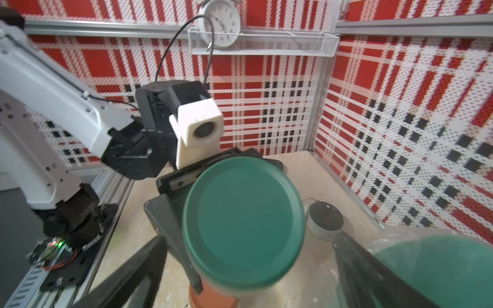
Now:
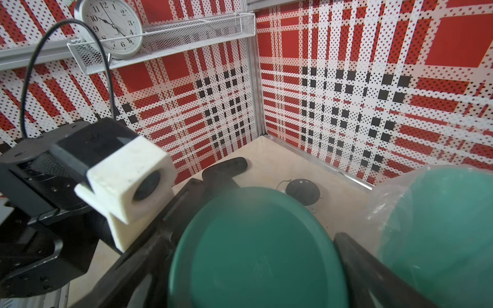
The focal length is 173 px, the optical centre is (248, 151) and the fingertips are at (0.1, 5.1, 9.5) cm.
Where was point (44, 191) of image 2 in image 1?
[156, 114]
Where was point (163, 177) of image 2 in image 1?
[215, 130]
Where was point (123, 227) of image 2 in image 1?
[183, 148]
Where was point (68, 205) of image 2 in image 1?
[162, 128]
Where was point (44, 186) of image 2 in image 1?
[158, 111]
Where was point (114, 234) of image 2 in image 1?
[178, 153]
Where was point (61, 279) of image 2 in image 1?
[142, 174]
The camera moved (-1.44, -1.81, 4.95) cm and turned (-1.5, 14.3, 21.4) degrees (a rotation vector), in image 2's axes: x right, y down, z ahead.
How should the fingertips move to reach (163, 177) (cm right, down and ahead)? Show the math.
In image 1: (215, 130)
Lens distortion: small, but non-square pixels can throw off triangulation
Depth ≈ 9.7 cm
Right of the camera = (x − centre x) × depth / focal length = (163 − 248) × 9.7 / 173 = -4.8 cm
Down from the camera = (y − centre y) × depth / focal length = (177 − 151) × 9.7 / 173 = 1.5 cm
Offset = (right, down, depth) − fingertips = (-4.8, 1.5, 9.7) − (0.1, 5.1, 9.5) = (-4.9, -3.6, 0.2) cm
Would closing now pinch that exact spot? no
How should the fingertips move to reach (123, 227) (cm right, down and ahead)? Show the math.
In image 1: (183, 148)
Lens distortion: small, but non-square pixels can throw off triangulation
Depth ≈ 10.6 cm
Right of the camera ≈ -7.7 cm
Down from the camera ≈ 4.3 cm
Offset = (right, down, depth) − fingertips = (-7.7, 4.3, 10.6) − (0.1, 5.1, 9.5) = (-7.8, -0.8, 1.1) cm
Would closing now pinch that exact spot? no
